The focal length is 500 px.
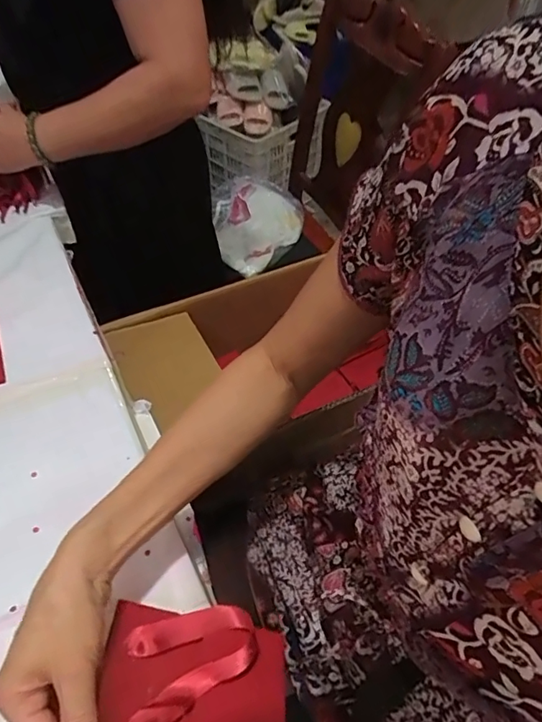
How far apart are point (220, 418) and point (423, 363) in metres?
0.198

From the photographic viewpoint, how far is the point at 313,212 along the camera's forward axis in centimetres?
199.6

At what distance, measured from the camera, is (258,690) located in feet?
1.197

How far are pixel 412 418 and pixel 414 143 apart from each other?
5.81 inches

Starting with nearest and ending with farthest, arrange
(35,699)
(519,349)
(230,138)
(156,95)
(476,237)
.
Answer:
(519,349)
(476,237)
(35,699)
(156,95)
(230,138)

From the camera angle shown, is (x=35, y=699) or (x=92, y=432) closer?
(x=35, y=699)

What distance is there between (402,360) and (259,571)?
1.187ft

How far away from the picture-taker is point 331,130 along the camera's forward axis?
1307mm

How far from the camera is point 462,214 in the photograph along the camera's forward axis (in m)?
0.243

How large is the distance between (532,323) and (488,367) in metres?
0.030

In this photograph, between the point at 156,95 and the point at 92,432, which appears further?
the point at 156,95

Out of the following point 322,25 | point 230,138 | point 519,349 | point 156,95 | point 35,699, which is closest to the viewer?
point 519,349

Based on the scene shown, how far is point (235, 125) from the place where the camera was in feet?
5.689

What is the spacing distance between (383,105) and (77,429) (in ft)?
3.212

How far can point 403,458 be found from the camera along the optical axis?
27.6cm

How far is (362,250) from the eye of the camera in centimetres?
32.3

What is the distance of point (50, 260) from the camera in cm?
66.2

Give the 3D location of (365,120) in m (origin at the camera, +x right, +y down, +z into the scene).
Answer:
(0.218, -0.552, 1.150)

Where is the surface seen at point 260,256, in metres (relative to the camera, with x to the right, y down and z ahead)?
(-0.025, -0.250, 1.201)

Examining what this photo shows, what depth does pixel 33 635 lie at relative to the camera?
0.307 metres

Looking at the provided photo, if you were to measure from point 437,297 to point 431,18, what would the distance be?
139.6 centimetres

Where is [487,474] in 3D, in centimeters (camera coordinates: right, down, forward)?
(10.1, 5.3, 23.3)

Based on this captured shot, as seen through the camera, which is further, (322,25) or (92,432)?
(322,25)
